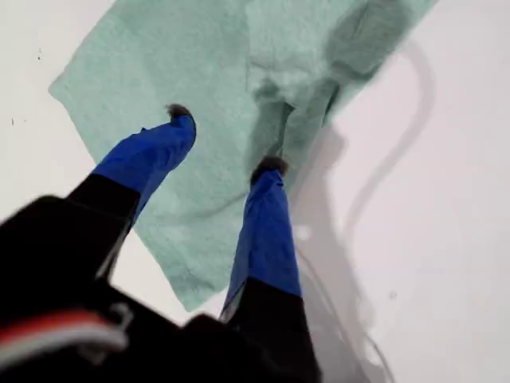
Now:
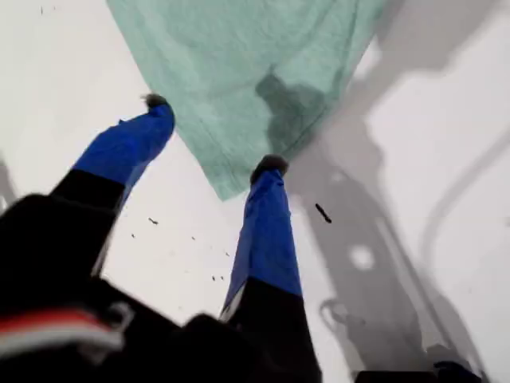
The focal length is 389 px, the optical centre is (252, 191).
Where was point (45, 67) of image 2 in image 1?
[20, 172]
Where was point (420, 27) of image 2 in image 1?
[321, 157]
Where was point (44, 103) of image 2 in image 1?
[18, 202]
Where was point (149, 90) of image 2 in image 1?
hidden
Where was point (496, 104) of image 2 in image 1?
[373, 207]
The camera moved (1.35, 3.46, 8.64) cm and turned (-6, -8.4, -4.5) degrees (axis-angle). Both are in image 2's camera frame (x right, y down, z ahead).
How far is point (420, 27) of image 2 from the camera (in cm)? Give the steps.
In image 1: (321, 157)
Lens distortion: small
Corrected for the turn = (321, 157) rotated by (6, 8.4, 4.5) degrees = (388, 121)
Disparity in y = 121 - 27 = 94 px
Pixels from centre = 121 - 191 = -70 px
Depth = (focal length × move down - pixels from centre × move ahead) / disparity = (389 × 3.46 - (-70) × 8.64) / 94 = (1345.94 - (-604.8)) / 94 = 1950.74 / 94 = 20.8 cm
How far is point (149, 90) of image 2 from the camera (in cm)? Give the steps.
In image 1: hidden, so can't triangulate
Depth by eye ≈ 32.7 cm
